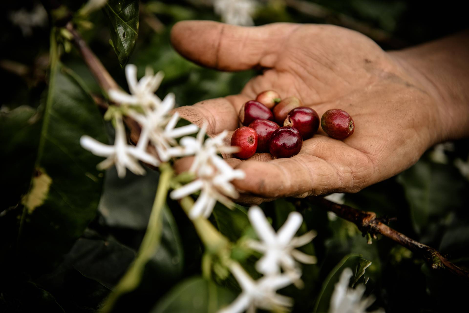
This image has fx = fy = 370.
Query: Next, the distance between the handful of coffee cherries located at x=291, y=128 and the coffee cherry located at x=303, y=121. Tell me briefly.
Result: roughly 0.018 meters
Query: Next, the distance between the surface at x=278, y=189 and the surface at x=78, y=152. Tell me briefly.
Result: roughly 0.072 meters
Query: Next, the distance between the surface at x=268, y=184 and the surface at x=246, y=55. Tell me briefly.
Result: roughly 0.114 meters
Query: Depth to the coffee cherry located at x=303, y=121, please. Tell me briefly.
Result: Estimated at 0.187 meters.
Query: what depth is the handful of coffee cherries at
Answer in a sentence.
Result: I'd say 0.171 meters.
